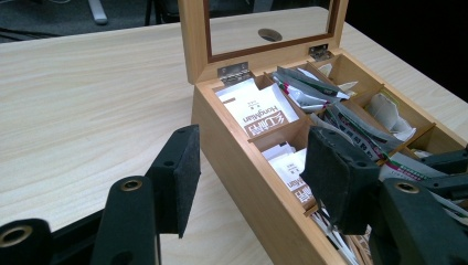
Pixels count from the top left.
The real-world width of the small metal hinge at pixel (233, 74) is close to two centimetres.
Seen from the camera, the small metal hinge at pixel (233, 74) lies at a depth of twenty-five centimetres.
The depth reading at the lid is twenty-seven centimetres.
